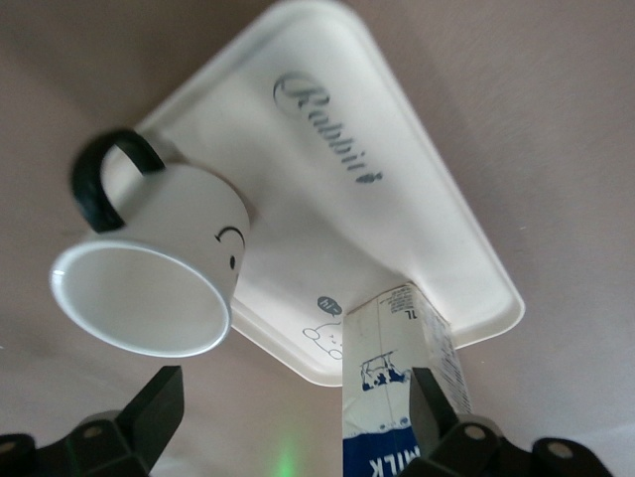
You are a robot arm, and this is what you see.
- Longest visible extent of the cup at pixel (149, 280)?
(A) 12 cm
(B) 50 cm
(C) 24 cm
- A
- Set the gripper width for the cup at pixel (149, 280): how wide is it?
(A) 8 cm
(B) 4 cm
- A
- the depth at the cup at pixel (149, 280)?
(A) 14 cm
(B) 26 cm
- B
